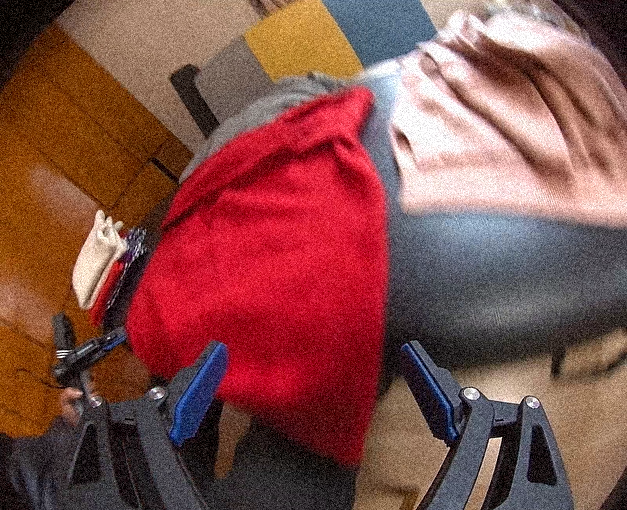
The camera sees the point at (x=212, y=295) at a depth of 233 millimeters.
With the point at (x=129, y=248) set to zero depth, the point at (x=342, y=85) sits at 188 millimeters.
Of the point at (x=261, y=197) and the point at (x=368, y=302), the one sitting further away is the point at (x=261, y=197).
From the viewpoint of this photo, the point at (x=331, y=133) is 250 millimeters away.
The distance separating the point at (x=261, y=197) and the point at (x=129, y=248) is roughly 513 millimeters.
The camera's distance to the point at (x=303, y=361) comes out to 159 millimeters.
